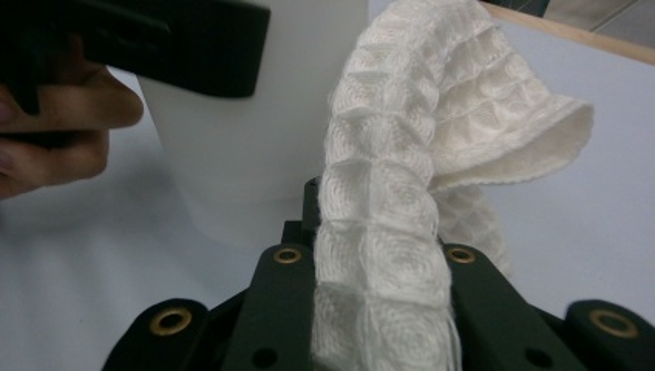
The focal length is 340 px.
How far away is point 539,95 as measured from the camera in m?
0.116

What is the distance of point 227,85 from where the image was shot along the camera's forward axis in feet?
0.353

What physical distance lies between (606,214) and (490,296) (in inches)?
6.81

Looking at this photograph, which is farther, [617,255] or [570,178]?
[570,178]

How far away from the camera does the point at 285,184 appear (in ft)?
0.466

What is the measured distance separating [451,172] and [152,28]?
103 mm

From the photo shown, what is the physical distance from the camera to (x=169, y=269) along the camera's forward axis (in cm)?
17.6

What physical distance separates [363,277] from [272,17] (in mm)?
82

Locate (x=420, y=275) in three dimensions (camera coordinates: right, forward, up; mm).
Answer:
(18, 64, -17)

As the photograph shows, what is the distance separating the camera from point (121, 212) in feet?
0.669

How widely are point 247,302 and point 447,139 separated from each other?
9.0 cm

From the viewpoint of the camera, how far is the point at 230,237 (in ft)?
0.581

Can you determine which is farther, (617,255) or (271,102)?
(617,255)

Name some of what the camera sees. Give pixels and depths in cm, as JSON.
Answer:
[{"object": "container", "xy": [254, 155], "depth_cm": 13.4}, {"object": "cloth", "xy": [402, 192], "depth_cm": 7.2}]

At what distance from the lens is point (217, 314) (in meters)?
0.068

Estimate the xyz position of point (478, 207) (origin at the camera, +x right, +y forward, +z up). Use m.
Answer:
(0.067, 0.149, -0.010)

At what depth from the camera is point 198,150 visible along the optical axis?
13.2 cm

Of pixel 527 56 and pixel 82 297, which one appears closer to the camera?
pixel 82 297
